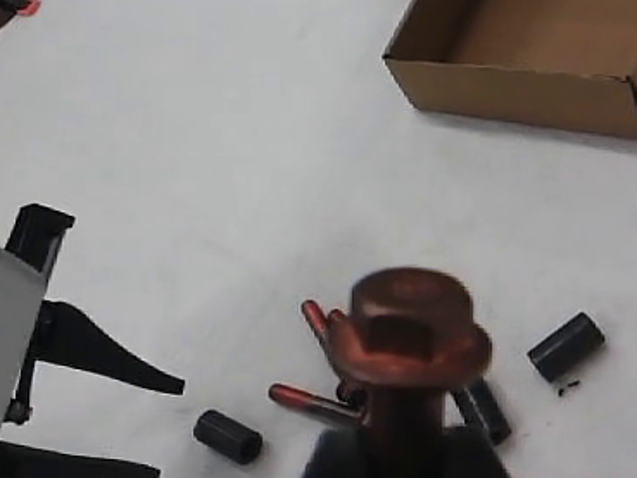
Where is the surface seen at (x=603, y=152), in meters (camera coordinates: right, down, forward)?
(0.156, -0.047, 0.454)

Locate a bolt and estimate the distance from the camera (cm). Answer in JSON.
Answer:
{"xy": [411, 330], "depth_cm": 9.2}

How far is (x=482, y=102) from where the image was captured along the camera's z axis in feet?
1.584

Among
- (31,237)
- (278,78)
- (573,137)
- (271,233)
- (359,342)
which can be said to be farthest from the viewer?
(278,78)

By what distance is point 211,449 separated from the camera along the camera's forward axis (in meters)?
0.472

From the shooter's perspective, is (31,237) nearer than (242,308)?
Yes

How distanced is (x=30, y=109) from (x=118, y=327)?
0.254 meters

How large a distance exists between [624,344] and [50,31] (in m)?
0.576

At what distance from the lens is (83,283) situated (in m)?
0.586

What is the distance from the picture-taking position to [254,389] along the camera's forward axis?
48.0cm

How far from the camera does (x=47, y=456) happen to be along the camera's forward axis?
34.8 cm

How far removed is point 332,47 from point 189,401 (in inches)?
10.30

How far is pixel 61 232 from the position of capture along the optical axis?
13.79 inches

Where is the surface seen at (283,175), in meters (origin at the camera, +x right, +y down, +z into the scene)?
(-0.022, -0.042, 0.554)

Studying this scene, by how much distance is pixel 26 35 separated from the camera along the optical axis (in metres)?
0.779

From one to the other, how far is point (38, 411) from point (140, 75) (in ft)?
0.885

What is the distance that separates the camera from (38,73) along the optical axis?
73.9 centimetres
